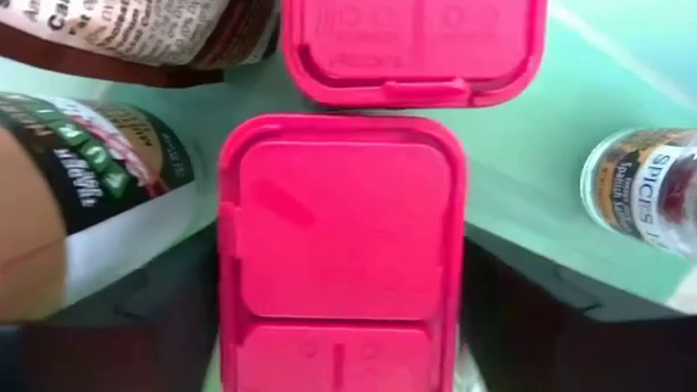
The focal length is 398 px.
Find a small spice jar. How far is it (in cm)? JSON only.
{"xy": [642, 191], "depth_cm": 12.5}
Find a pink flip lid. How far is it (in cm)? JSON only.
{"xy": [337, 246], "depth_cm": 7.4}
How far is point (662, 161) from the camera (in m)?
0.122
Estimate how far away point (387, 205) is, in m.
0.073
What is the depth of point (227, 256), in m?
0.076
